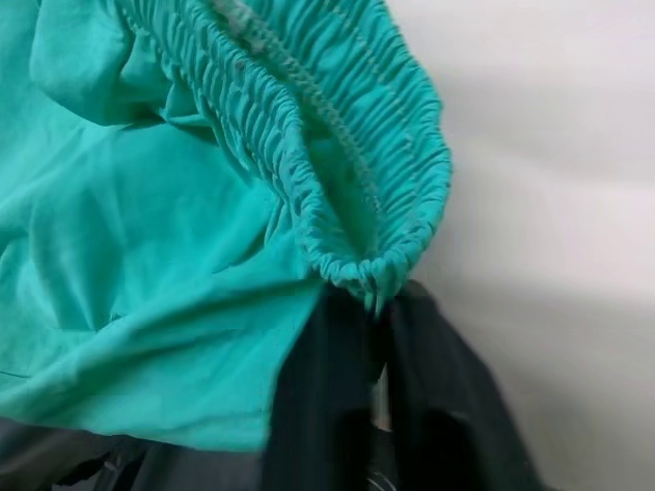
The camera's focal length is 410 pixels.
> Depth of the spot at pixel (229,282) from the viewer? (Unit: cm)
I'd say 10.7 centimeters.
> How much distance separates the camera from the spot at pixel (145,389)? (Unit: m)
Around 0.116 meters.
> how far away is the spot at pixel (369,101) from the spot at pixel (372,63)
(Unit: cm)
Somewhere around 0.9 centimeters.
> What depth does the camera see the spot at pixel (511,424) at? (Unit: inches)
About 2.4 inches.
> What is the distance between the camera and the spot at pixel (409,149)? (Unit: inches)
Close to 3.6 inches.
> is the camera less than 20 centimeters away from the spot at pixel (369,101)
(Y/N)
Y
